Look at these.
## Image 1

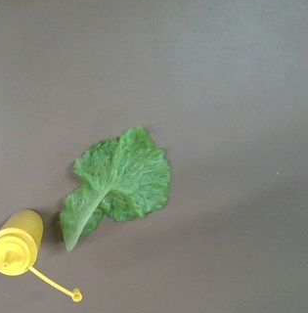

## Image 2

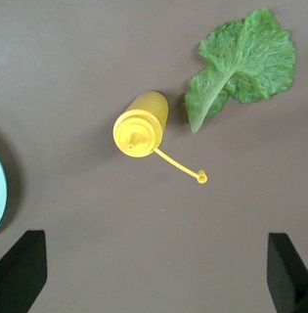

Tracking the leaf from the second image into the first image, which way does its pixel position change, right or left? left
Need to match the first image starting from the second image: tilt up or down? up
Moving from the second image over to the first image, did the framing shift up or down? up
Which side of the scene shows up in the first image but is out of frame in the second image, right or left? right
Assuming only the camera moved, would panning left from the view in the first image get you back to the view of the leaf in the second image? yes
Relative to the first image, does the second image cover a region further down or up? down
